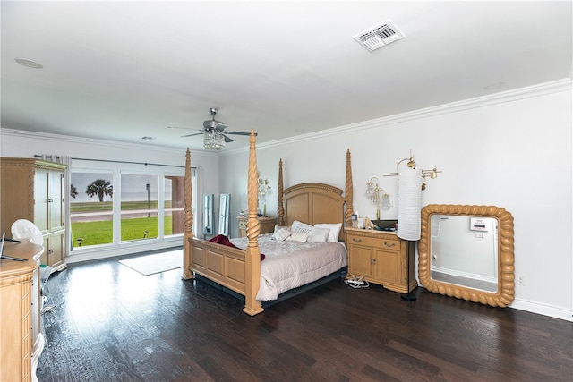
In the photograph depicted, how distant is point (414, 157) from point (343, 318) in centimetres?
279

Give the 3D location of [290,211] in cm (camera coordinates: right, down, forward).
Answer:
(9, 47, 616)

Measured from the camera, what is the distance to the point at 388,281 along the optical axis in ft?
13.9

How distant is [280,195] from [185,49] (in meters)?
4.19

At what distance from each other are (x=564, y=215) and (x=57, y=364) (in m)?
5.62

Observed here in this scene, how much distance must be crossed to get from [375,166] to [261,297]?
9.85ft

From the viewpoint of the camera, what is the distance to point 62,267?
542 centimetres

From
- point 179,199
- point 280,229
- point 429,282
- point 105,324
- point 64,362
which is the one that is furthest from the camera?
point 179,199

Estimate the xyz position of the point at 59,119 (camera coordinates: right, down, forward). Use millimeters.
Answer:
(-3860, -1218, 4570)

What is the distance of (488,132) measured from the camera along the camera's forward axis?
3.73 metres

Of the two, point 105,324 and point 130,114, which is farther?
point 130,114

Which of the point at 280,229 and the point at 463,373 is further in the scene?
the point at 280,229

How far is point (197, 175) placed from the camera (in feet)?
26.5

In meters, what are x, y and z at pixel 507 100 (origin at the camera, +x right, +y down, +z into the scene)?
(2.94, -1.20, 3.57)

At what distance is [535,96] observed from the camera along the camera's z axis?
11.1 feet

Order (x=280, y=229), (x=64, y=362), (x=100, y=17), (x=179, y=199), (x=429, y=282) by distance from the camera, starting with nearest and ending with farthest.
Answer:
(x=100, y=17)
(x=64, y=362)
(x=429, y=282)
(x=280, y=229)
(x=179, y=199)

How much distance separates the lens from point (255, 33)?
2.15 metres

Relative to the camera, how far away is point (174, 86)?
321 cm

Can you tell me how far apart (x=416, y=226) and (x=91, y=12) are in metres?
4.24

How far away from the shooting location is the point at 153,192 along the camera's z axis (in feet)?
24.3

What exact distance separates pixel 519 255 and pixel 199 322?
4.17 m

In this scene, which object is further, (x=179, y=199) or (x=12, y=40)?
(x=179, y=199)

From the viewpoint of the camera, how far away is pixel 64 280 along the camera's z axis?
4.77 meters
